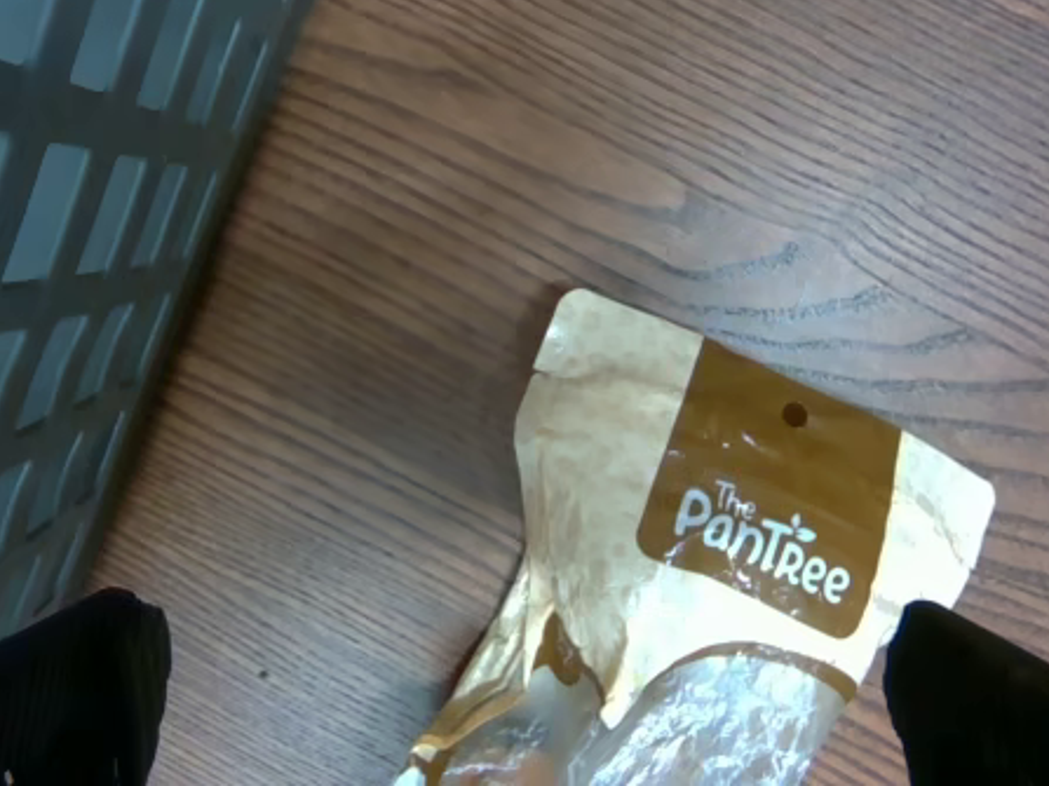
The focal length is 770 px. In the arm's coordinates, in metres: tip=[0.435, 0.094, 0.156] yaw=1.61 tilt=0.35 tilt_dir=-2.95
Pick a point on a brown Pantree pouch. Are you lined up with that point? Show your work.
Brown Pantree pouch: at (747, 517)
Spot straight below the gripper: (539, 432)
Offset right in the image ≈ 0.058 m
Offset up in the image ≈ -0.020 m
Image right, in the arm's axes = (cos(yaw), sin(yaw)) = (cos(1.61), sin(1.61)) = (-0.039, 0.999)
Image up, in the arm's axes = (-sin(yaw), cos(yaw)) = (-0.999, -0.039)
Move = offset right × image right + offset up × image up = 0.058 × (-0.039, 0.999) + (-0.020) × (-0.999, -0.039) = (0.018, 0.059) m
Target = tip + move = (0.435, 0.094) + (0.018, 0.059) = (0.453, 0.153) m
Distance to move = √(0.018² + 0.059²) = 0.062 m
Lined up (within 0.02 m)? 0.062 ≥ 0.02, so no
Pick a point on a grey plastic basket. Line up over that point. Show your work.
Grey plastic basket: at (24, 83)
Spot straight below the gripper: (539, 432)
Offset right in the image ≈ -0.074 m
Offset up in the image ≈ 0.073 m
Image right, in the arm's axes = (cos(yaw), sin(yaw)) = (cos(1.61), sin(1.61)) = (-0.039, 0.999)
Image up, in the arm's axes = (-sin(yaw), cos(yaw)) = (-0.999, -0.039)
Move = offset right × image right + offset up × image up = -0.074 × (-0.039, 0.999) + 0.073 × (-0.999, -0.039) = (-0.070, -0.077) m
Target = tip + move = (0.435, 0.094) + (-0.070, -0.077) = (0.365, 0.017) m
Distance to move = √((-0.070)² + (-0.077)²) = 0.104 m
Lined up before the move (within 0.02 m)? 0.104 ≥ 0.02, so no
